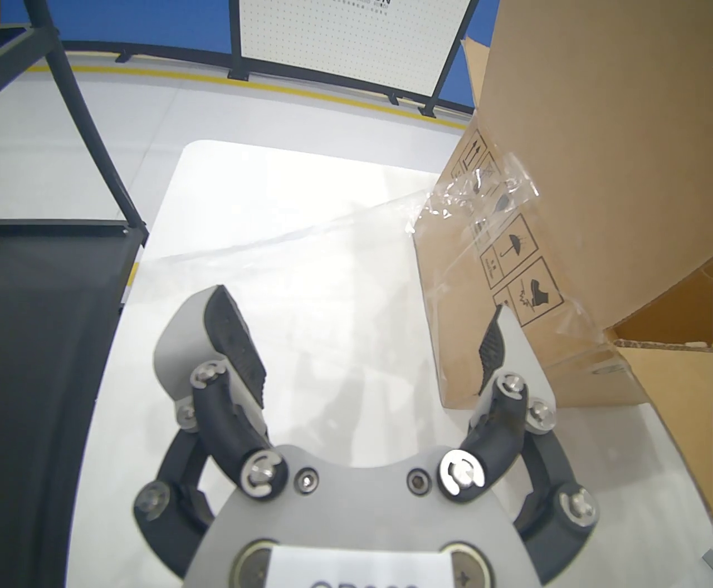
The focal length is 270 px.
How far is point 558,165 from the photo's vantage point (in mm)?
140

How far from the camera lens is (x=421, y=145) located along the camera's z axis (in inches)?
75.40

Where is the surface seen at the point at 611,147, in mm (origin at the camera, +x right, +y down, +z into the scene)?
(109, -65, 108)

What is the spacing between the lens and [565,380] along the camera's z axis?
168 mm

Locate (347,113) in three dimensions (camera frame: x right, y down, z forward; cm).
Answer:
(-11.7, -129.6, 187.3)

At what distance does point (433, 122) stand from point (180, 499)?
2654 mm

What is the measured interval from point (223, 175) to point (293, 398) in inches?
11.65

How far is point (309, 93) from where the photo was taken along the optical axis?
188.7 cm

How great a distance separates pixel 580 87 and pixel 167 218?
0.359 m

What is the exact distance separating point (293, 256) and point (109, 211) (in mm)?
1191

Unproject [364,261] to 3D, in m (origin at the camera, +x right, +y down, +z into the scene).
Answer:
(0.002, -0.040, 0.321)

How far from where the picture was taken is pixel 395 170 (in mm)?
439

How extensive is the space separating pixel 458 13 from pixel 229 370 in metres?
2.598

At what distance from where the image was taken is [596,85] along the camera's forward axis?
0.109 meters

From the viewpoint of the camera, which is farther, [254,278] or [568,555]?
[254,278]

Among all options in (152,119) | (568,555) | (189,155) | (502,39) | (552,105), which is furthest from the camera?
(152,119)

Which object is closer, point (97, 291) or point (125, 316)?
point (125, 316)

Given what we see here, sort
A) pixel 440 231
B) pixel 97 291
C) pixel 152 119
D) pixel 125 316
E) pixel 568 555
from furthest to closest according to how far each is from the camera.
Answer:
1. pixel 152 119
2. pixel 97 291
3. pixel 440 231
4. pixel 125 316
5. pixel 568 555

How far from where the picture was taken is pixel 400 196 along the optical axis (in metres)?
0.405

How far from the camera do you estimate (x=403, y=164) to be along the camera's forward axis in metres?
1.712

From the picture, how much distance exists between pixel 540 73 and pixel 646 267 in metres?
0.125

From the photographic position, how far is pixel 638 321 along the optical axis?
31.1cm
